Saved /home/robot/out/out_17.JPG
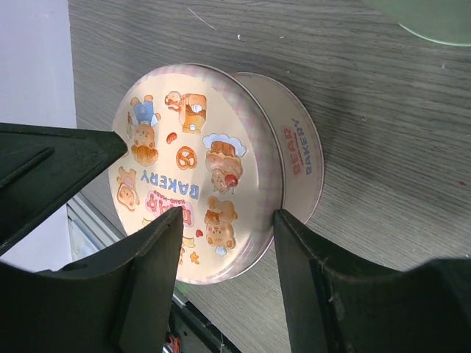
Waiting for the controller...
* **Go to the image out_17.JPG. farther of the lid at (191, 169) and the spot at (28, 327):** lid at (191, 169)
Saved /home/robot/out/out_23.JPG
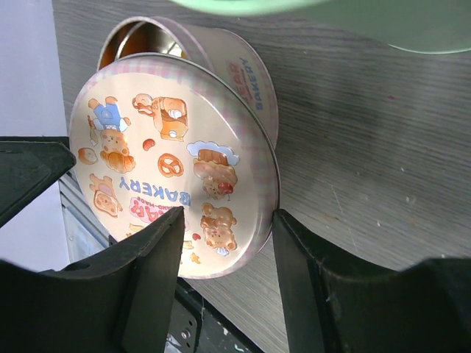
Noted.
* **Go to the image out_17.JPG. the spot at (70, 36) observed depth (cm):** 38
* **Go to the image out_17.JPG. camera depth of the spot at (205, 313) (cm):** 32
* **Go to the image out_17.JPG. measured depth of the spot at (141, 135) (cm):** 18
